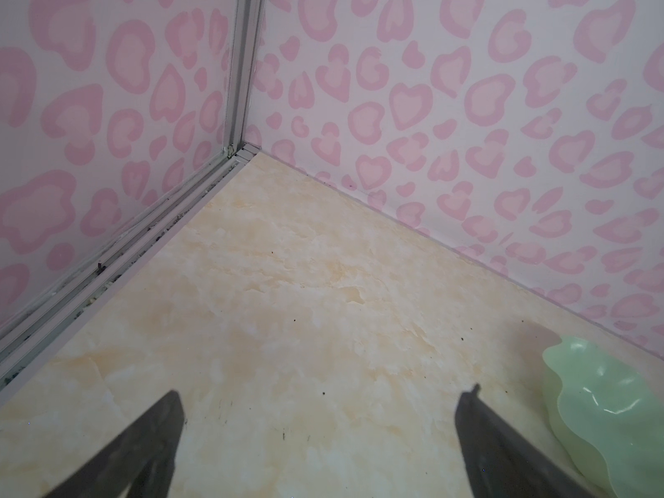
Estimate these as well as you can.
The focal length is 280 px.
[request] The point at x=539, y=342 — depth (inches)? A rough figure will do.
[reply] 20
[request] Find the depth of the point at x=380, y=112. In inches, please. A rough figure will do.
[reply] 20
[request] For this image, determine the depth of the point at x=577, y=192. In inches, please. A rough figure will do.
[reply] 20
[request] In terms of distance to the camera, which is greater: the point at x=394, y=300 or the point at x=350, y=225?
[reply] point at x=350, y=225
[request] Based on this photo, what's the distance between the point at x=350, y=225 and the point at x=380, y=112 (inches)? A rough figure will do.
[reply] 8
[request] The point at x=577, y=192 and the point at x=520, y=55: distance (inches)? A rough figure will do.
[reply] 10
